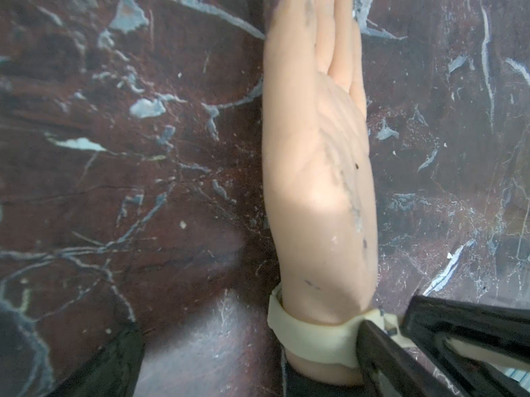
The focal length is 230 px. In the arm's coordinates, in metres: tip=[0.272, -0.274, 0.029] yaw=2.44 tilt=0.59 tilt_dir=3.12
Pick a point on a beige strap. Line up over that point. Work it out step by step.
Beige strap: pixel (324, 344)
Where the gripper would land: (225, 303)
Error right in the picture: about 0.027 m
Error up in the picture: about -0.004 m
Picture right, in the arm's axes = (cos(yaw), sin(yaw)) = (cos(2.44), sin(2.44)) = (-0.764, 0.645)
Picture up, in the arm's axes = (-sin(yaw), cos(yaw)) = (-0.645, -0.764)
Move = error right * picture right + error up * picture up = 0.027 * (-0.764, 0.645) + (-0.004) * (-0.645, -0.764) = (-0.018, 0.020) m
New position = tip + move = (0.272, -0.274) + (-0.018, 0.020) = (0.254, -0.254) m
Distance to move = sqrt((-0.018)^2 + 0.020^2) = 0.027 m
Lined up already (within 0.02 m)? 0.027 >= 0.02, so no
